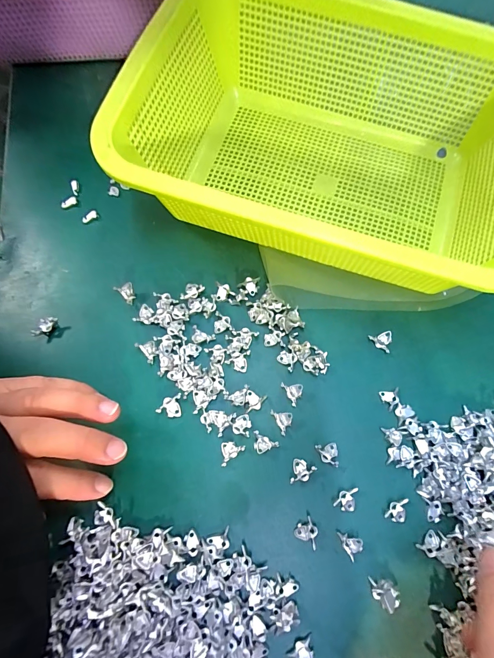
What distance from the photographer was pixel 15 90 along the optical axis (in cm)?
32.3

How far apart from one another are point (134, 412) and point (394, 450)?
0.176 m

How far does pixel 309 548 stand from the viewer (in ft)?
0.613

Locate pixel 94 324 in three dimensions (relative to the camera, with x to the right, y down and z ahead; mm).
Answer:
(-108, -1, 247)

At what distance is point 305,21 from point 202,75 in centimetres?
8.4

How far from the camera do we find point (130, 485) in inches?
8.17

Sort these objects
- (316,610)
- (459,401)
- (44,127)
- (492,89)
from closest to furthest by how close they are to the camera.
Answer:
(316,610) → (459,401) → (492,89) → (44,127)

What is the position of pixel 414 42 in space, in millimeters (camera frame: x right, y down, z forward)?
(121, -201, 234)

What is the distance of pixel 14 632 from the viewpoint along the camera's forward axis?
145mm

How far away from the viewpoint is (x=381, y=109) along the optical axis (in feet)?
0.900

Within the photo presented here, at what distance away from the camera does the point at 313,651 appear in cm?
16.8

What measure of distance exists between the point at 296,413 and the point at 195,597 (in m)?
0.122

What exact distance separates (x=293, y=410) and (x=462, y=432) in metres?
0.115

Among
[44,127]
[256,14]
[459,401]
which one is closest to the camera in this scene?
[459,401]

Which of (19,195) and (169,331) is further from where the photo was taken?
(19,195)

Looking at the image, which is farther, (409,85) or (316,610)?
(409,85)

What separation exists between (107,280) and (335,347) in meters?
0.177

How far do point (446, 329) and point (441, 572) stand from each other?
16.1 centimetres

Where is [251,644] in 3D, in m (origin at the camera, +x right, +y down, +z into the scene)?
(0.003, 0.180, 0.169)

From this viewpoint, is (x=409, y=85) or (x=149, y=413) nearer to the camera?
(x=149, y=413)

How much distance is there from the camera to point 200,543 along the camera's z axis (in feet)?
0.623

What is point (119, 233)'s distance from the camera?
0.888 feet

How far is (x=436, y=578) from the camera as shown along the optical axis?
175 mm
